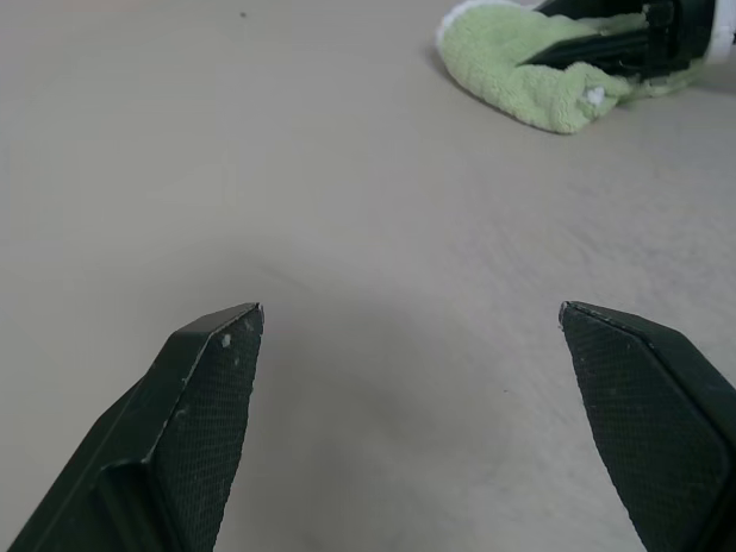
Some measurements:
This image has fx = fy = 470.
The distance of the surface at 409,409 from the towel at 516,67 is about 8.3 inches.
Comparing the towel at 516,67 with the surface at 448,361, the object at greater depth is the towel at 516,67.
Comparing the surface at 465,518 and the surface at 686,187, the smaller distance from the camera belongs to the surface at 465,518.
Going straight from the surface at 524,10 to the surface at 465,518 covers 11.1 inches.
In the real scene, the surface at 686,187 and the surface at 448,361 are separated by 6.0 inches, point to point.
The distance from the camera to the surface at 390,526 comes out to 5.0 inches.
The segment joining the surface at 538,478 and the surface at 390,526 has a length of 1.8 inches.
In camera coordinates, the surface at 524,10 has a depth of 11.1 inches.
